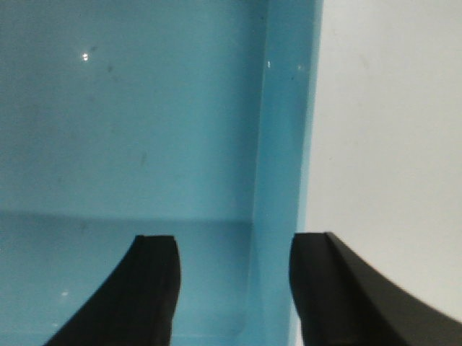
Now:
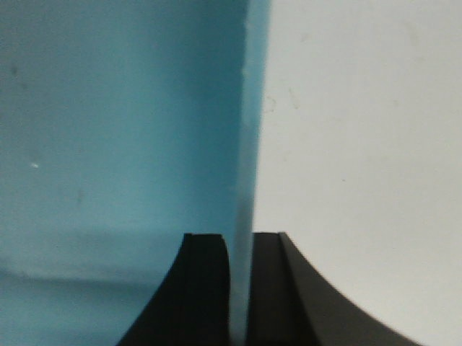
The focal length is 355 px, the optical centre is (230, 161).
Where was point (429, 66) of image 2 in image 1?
[384, 88]
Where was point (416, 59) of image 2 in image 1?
[375, 83]
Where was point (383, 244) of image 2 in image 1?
[366, 209]
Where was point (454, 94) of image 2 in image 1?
[400, 105]
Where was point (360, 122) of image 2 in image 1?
[345, 121]
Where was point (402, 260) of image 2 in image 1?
[380, 221]
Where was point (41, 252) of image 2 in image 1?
[124, 206]
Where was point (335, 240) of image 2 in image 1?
[333, 205]
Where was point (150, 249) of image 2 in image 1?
[203, 207]
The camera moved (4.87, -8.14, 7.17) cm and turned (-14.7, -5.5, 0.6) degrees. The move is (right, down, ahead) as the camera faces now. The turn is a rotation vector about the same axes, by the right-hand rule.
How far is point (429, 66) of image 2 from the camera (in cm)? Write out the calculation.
Same point in image 1: (384, 88)
Lens distortion: small
Corrected for the turn = (384, 88) rotated by (14.7, 5.5, -0.6) degrees = (443, -24)
Parallax in y = -24 − 66 = -90 px
Pixels from centre = -24 − 161 = -185 px
Depth = (focal length × move down − pixels from centre × move ahead) ÷ parallax = (355 × (-8.14) − (-185) × 7.17) ÷ (-90) = (-2889.7 − (-1326.45)) ÷ (-90) = -1563.25 ÷ (-90) = 17.4 cm
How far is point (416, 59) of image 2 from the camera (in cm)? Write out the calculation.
Same point in image 1: (375, 83)
Lens distortion: small
Corrected for the turn = (375, 83) rotated by (14.7, 5.5, -0.6) degrees = (432, -29)
Parallax in y = -29 − 59 = -88 px
Pixels from centre = -29 − 161 = -190 px
Depth = (focal length × move down − pixels from centre × move ahead) ÷ parallax = (355 × (-8.14) − (-190) × 7.17) ÷ (-88) = (-2889.7 − (-1362.3)) ÷ (-88) = -1527.4 ÷ (-88) = 17.4 cm
